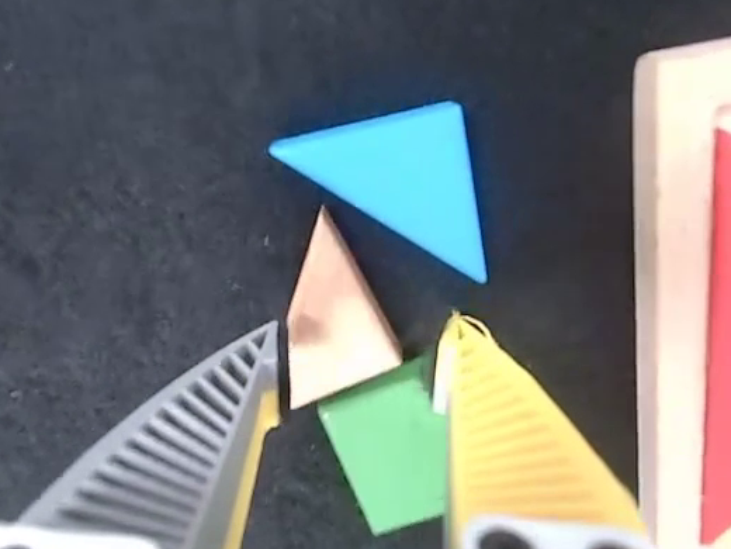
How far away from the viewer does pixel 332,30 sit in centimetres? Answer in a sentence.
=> It's roughly 11cm from the lens.
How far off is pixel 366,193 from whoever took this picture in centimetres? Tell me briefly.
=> 11cm or so.
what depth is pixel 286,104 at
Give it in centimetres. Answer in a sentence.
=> I'd say 11cm.
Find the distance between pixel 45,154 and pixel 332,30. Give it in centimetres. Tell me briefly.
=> Estimated: 6cm.
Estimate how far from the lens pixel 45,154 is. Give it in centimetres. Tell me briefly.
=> Maybe 11cm.
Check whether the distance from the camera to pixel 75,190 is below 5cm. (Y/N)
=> N
